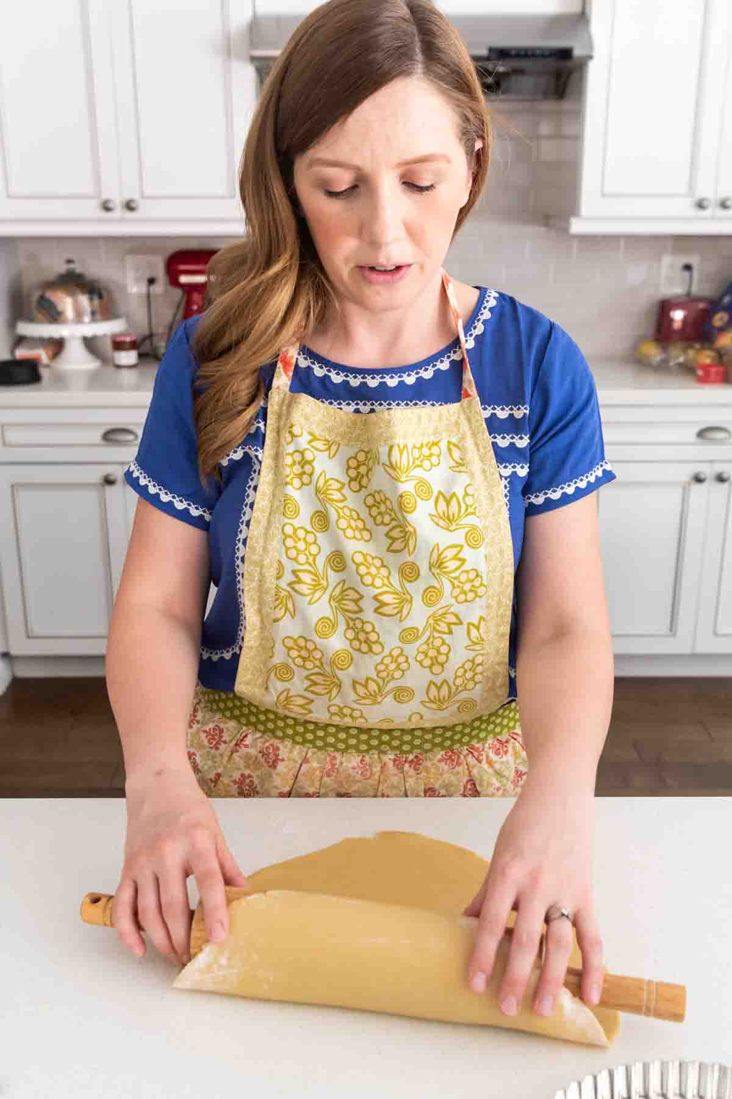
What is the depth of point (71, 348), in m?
3.113
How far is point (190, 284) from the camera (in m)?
3.074
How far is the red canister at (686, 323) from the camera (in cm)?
318.6
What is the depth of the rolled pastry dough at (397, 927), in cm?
74.4
